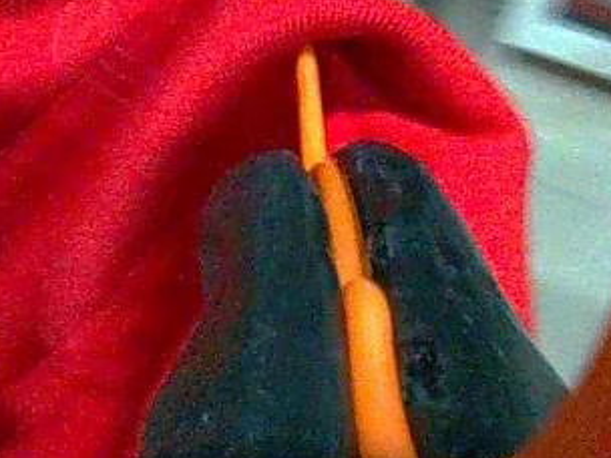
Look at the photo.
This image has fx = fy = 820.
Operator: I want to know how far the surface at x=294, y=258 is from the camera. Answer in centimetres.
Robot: 7.0 cm
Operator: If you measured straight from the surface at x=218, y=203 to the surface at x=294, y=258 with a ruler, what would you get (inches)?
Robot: 0.6 in
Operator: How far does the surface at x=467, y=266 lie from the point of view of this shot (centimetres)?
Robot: 6.9 cm
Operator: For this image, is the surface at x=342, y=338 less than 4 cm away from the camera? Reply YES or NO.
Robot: NO
